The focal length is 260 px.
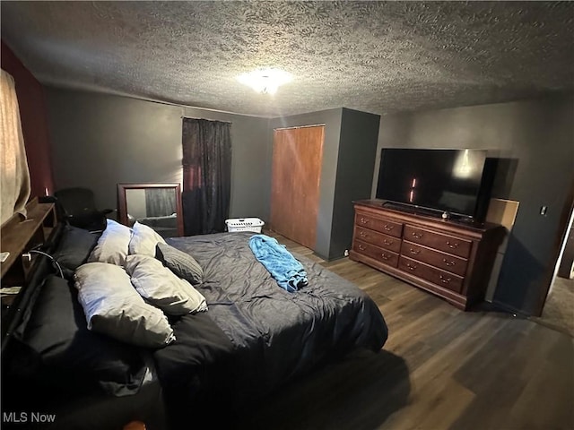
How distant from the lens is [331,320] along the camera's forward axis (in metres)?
1.74

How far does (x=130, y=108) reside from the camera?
12.0ft

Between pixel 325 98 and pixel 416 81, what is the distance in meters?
1.08

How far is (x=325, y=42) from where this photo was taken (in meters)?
1.55

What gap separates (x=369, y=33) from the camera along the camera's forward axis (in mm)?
1424

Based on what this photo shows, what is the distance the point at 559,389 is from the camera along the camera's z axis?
1852 mm

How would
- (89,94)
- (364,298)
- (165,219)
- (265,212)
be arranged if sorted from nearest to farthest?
(364,298) < (89,94) < (165,219) < (265,212)

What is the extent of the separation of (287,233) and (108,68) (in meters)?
3.39

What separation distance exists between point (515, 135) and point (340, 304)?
2.62 metres

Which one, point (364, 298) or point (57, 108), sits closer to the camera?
point (364, 298)

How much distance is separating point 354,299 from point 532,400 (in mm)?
1300

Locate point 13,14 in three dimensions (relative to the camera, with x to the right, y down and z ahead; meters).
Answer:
(-1.43, -1.05, 1.38)

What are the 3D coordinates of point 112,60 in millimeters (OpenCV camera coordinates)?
(-1356, -1203, 2059)

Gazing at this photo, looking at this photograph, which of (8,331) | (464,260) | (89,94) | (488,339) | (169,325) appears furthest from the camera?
(89,94)

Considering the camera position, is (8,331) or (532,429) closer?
(8,331)

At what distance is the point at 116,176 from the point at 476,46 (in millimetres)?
4149

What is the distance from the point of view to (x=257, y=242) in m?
2.66

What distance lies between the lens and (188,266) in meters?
1.93

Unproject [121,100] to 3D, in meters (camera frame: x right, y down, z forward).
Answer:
(-2.24, -1.54, 3.58)

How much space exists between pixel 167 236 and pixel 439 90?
3980 millimetres

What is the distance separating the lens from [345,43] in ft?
5.11

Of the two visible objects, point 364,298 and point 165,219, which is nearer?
point 364,298

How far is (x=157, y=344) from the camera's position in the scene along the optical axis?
124 centimetres
